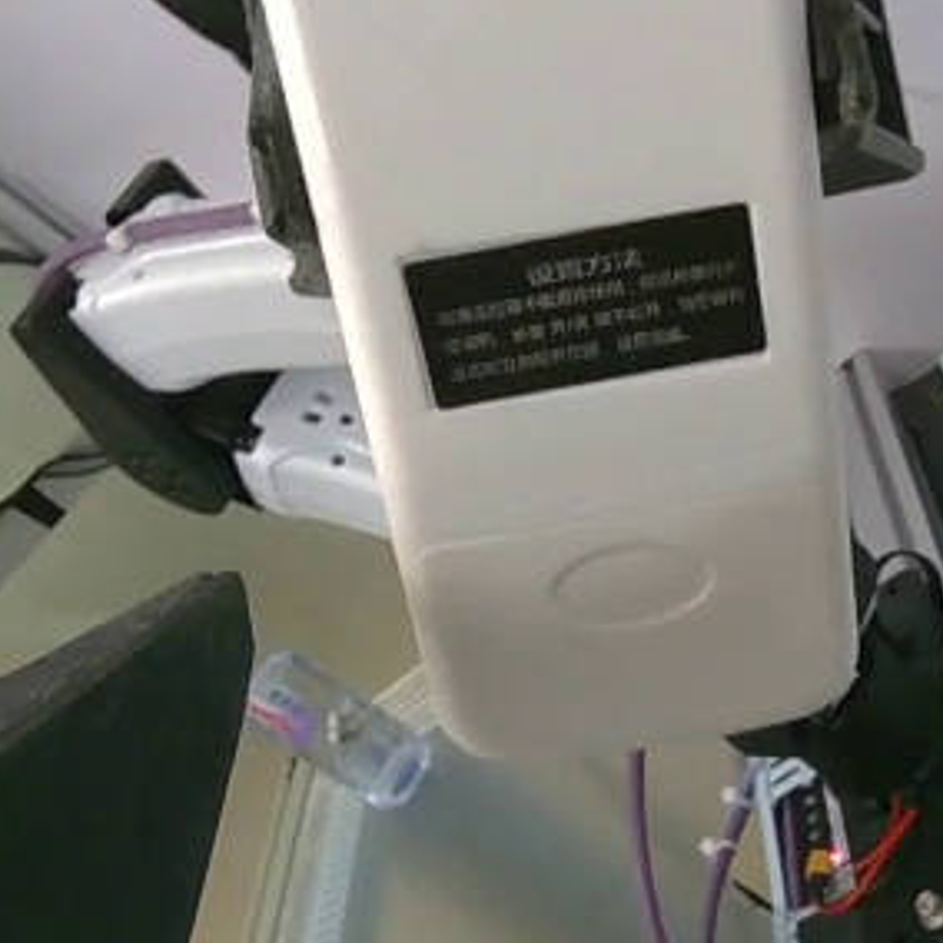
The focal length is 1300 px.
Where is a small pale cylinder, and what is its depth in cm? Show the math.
Pixel: (340, 725)
Edge pixels: (312, 765), (358, 696)
Span in the image = √((358 − 312)² + (765 − 696)²) = 83 px
True span ≈ 5.4 cm
Depth = focal length × true span / span in the image = 1300 × 5.4 / 83 = 84.6 cm
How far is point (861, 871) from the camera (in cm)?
54.3
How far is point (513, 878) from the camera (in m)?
0.750
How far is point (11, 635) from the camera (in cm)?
93.5
